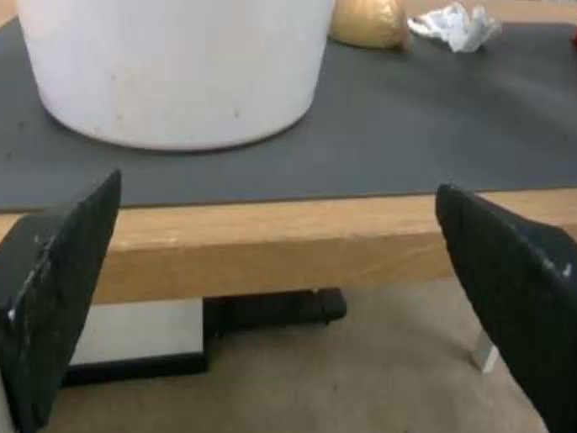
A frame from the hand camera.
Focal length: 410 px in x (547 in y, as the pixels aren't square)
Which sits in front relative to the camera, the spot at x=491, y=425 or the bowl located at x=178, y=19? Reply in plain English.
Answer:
The bowl located at x=178, y=19 is the nearer one.
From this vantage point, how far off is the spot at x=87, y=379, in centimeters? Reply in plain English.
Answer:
Close to 102.6cm.
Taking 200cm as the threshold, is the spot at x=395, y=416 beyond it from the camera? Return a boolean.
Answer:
false
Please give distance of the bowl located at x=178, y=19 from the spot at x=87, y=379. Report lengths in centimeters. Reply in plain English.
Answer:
I get 104.9cm.
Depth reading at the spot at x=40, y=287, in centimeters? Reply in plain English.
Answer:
Estimated at 7.8cm.
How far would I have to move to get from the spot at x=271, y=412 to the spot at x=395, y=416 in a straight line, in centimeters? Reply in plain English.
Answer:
Just about 32.0cm.
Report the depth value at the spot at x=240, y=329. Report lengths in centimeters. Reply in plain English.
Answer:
Somewhere near 122.7cm.
